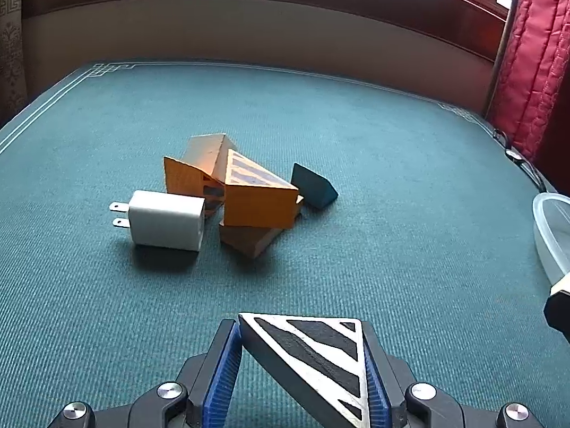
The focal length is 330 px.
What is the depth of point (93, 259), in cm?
17.0
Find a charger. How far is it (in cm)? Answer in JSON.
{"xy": [159, 220], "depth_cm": 17.0}
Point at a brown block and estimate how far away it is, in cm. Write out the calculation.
Position in the image: (262, 200)
Opposite edges: (225, 187), (298, 191)
Size in pixels = √((298 − 225)² + (191 − 187)²) = 73 px
True size ≈ 4.0 cm
Distance from the camera = focal length × true size ÷ size in pixels = 330 × 4.0 ÷ 73 = 18.1 cm
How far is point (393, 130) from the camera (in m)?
0.385
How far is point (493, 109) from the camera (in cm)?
53.1
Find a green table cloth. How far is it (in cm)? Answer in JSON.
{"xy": [29, 263], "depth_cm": 15.5}
